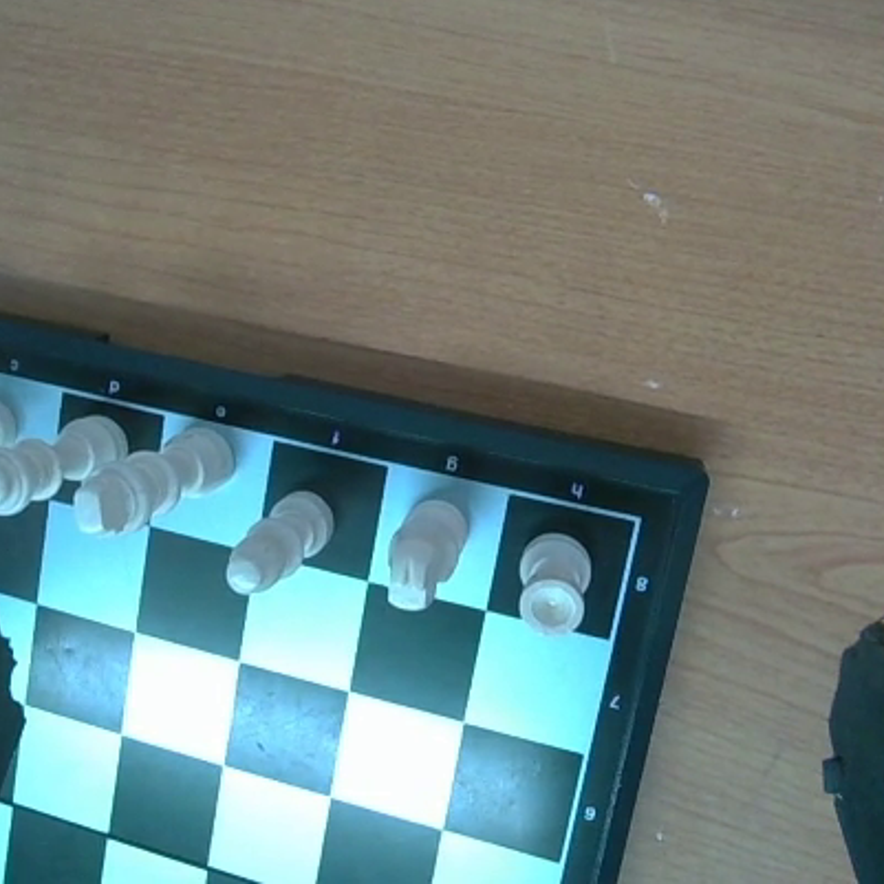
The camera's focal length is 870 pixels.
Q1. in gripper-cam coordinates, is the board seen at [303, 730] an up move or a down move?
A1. Down.

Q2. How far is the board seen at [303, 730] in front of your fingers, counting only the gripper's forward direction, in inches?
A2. 3.7 in.

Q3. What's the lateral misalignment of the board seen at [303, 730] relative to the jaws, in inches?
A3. Left by 1.4 in.

